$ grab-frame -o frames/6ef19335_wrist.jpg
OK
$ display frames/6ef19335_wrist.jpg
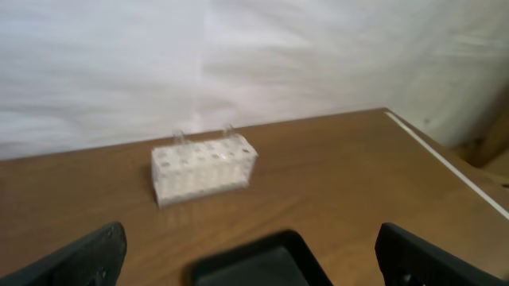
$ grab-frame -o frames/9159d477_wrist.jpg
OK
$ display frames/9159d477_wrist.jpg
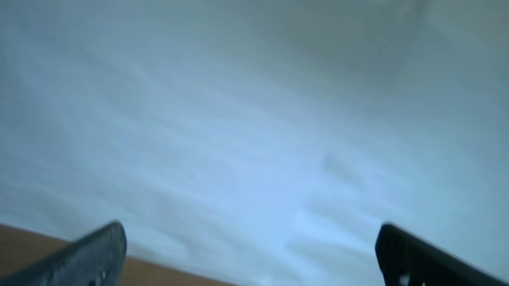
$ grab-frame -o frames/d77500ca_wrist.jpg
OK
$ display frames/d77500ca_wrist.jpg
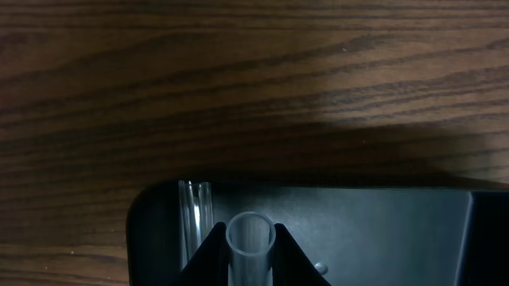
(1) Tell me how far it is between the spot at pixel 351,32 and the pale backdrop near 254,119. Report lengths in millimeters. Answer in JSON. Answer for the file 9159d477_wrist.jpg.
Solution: {"estimate_mm": 301}
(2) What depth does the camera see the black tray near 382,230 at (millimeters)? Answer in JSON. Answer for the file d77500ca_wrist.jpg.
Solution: {"estimate_mm": 149}
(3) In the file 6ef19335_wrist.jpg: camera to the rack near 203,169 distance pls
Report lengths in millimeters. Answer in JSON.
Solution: {"estimate_mm": 453}
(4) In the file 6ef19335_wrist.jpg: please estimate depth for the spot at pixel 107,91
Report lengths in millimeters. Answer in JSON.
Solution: {"estimate_mm": 480}
